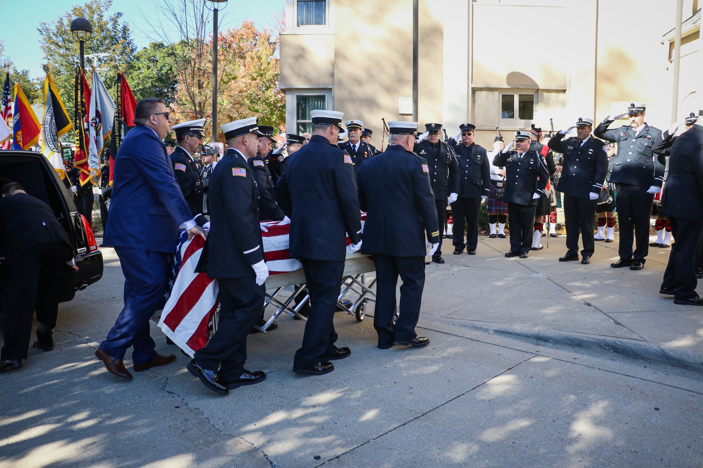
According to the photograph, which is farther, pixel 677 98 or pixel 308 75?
pixel 308 75

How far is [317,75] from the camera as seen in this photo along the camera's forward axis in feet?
49.2

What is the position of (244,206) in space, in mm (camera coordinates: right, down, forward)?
(-733, -191, 3938)

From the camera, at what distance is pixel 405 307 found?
195 inches

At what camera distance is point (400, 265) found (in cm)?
497

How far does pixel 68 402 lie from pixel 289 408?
1.55 metres

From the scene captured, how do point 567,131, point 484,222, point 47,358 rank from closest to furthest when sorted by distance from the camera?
point 47,358 → point 567,131 → point 484,222

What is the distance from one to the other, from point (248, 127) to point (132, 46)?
3824 cm

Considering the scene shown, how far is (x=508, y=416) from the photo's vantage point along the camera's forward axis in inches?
141

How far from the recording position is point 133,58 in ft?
121

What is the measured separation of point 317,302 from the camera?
447 cm

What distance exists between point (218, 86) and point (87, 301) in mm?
19129

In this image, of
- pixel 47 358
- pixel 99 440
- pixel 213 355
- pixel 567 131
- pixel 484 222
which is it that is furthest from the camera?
pixel 484 222

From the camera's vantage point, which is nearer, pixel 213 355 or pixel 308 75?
pixel 213 355

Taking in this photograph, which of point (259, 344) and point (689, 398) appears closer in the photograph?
point (689, 398)

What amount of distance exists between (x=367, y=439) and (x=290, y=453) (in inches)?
17.8

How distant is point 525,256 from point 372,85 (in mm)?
7332

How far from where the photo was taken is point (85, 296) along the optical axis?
7.23 metres

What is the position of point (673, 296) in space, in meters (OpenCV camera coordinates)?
(3.46, 0.67, 6.18)

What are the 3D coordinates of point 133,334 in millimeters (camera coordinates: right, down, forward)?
(-1649, 762, 4332)

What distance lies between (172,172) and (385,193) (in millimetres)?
1774

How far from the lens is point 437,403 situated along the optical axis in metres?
3.81

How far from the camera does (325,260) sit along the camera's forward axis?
14.3ft
